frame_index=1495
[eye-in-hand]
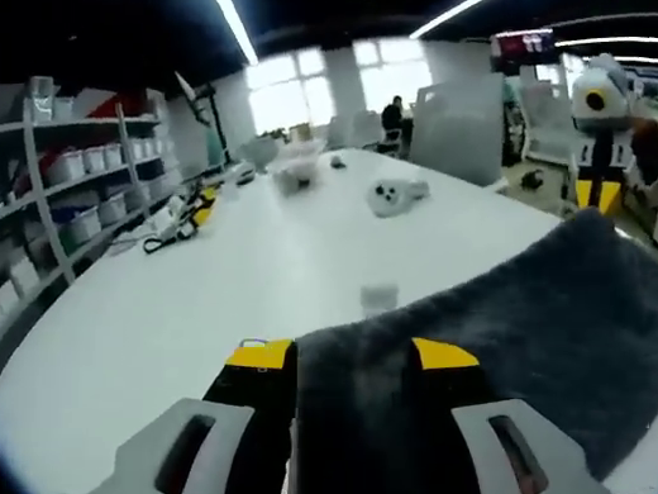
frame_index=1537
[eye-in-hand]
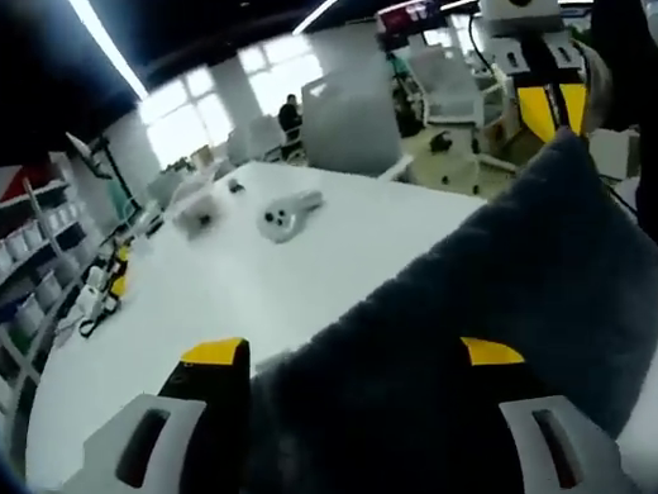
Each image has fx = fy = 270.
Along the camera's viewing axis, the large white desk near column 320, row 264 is 33.2 cm out.
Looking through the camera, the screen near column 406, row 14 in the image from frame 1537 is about 176.7 cm away.
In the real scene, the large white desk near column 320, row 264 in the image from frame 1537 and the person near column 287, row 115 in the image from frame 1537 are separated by 490.9 cm, point to point.
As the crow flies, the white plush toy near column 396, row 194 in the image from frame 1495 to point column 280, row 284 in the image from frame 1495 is 24.5 cm.
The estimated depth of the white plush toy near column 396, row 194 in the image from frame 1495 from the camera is 43.7 cm.
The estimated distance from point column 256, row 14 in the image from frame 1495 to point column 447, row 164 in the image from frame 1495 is 408.5 cm.
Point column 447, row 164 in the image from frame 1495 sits 83.4 cm from the camera.
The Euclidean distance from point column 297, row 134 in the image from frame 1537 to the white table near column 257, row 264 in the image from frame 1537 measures 470.7 cm.
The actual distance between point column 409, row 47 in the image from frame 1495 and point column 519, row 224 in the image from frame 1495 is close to 645.1 cm.
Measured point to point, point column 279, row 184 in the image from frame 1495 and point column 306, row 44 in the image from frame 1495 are 545.9 cm apart.
